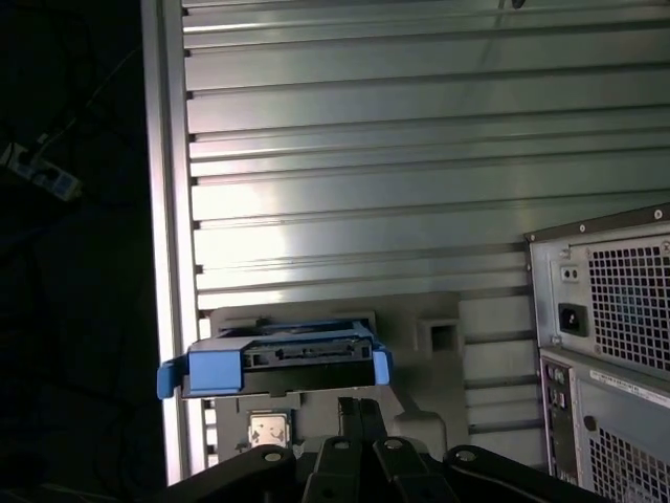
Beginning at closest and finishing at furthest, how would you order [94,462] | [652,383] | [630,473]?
[652,383], [630,473], [94,462]

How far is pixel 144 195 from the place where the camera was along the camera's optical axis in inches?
47.38

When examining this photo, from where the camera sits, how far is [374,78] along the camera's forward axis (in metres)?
0.379

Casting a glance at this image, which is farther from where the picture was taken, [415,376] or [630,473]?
[415,376]

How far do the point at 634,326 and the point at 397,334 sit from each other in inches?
6.81

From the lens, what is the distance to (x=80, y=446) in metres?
1.171

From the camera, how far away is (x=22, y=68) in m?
1.203

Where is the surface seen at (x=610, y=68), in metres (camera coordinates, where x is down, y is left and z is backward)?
(-0.176, -0.258, -0.384)

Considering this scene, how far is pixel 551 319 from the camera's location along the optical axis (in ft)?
1.173

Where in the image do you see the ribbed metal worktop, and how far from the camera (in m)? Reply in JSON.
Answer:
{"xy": [367, 157], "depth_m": 0.376}

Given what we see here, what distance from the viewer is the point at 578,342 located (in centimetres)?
32.6

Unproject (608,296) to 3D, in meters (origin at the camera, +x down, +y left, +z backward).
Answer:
(0.027, -0.190, -0.285)

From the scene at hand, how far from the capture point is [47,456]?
116.7 cm

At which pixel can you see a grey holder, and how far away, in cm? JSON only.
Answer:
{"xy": [419, 308], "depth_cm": 36.7}

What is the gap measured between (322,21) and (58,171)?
113.2cm

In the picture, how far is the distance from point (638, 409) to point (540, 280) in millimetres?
135

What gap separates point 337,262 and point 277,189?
8.5 centimetres

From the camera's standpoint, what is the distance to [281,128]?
0.376 metres

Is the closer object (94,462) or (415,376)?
(415,376)
